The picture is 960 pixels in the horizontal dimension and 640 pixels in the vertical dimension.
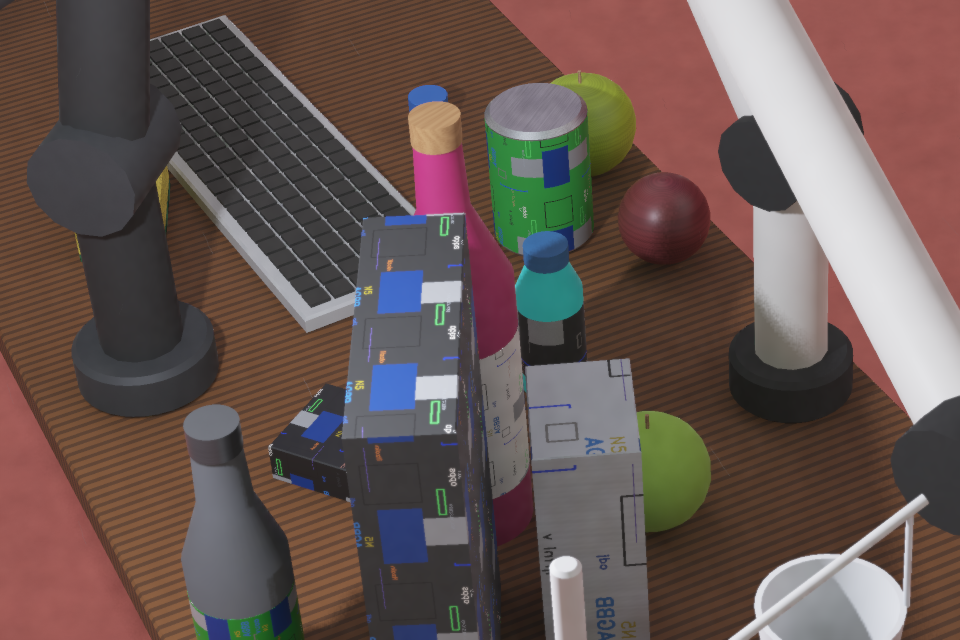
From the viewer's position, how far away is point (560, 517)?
1376mm

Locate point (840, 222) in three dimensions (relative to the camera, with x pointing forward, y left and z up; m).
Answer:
(1.314, -0.193, 0.052)

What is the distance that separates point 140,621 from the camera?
95.91 inches

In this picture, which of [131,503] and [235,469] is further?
[131,503]

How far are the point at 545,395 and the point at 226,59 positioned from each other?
72.3 cm

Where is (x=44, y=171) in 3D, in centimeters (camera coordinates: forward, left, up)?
(157.4, 28.0, 9.5)

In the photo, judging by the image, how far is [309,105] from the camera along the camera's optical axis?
1.962 m

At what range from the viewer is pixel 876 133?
9.964ft

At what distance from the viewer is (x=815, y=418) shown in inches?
63.68

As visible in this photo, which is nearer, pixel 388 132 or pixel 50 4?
pixel 388 132

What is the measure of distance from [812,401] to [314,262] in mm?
393

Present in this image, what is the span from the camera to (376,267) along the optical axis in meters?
1.311

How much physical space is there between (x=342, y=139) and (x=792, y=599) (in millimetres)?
891

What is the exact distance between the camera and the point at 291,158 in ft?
6.219

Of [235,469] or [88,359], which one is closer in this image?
[235,469]

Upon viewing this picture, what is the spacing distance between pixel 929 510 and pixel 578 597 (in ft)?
0.918

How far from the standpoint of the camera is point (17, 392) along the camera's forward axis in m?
2.749
